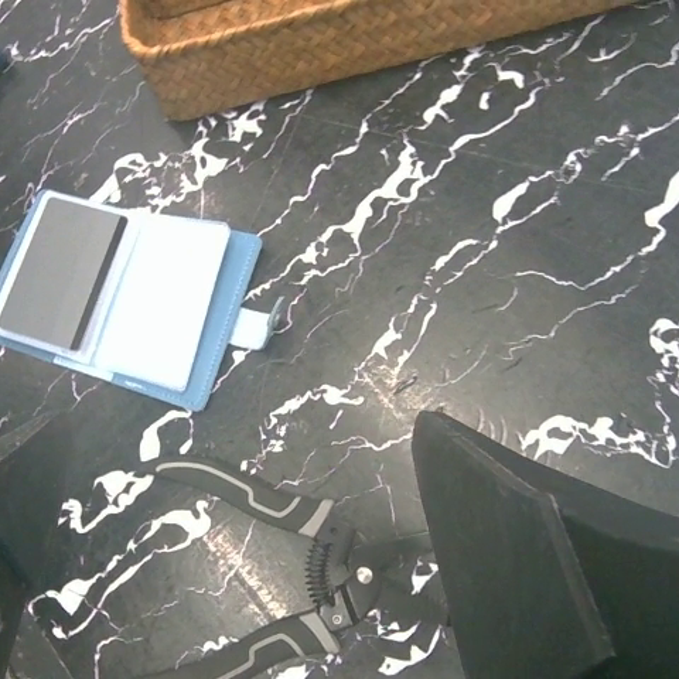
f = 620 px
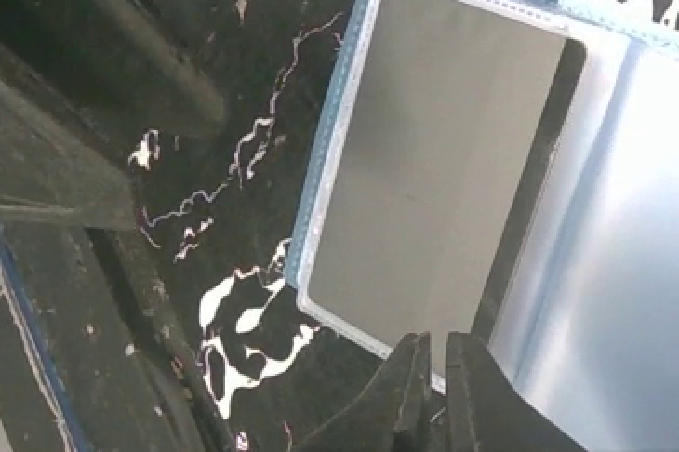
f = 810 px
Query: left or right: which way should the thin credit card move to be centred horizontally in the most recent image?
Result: left
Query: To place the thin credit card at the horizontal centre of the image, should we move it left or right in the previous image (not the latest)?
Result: right
